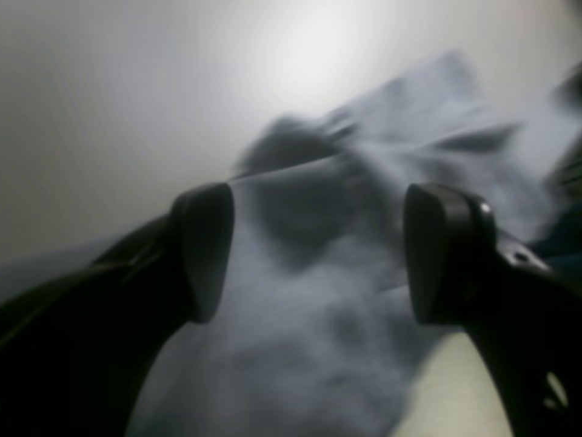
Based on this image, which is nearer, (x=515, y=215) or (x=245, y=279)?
(x=245, y=279)

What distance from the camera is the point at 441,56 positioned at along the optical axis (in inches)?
11.44

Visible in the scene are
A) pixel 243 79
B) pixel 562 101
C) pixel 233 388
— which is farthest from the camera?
pixel 562 101

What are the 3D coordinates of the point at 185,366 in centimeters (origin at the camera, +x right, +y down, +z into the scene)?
(-4.7, 6.7, 15.4)

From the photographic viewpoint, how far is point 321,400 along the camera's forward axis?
16.0 centimetres

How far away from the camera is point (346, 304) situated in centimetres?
17.5

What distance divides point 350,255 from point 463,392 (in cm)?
12.3

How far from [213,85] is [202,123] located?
0.03m

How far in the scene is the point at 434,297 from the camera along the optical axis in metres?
0.08

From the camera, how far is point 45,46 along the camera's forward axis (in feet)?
0.62

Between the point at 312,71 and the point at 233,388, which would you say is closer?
the point at 233,388

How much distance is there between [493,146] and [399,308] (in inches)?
6.99

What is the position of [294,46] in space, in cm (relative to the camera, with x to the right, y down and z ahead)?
(0.4, -12.4, 24.1)

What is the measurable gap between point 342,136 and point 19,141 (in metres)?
0.17

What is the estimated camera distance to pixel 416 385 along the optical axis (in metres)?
0.19

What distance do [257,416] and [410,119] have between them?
0.749ft

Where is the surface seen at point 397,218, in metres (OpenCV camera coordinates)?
(0.066, 0.000, 0.197)

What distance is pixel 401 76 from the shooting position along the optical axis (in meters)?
0.27

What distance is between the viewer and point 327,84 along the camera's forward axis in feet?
0.79

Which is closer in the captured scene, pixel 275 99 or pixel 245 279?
pixel 245 279

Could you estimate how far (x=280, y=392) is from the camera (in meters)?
0.15

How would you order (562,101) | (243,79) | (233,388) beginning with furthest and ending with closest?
(562,101) → (243,79) → (233,388)
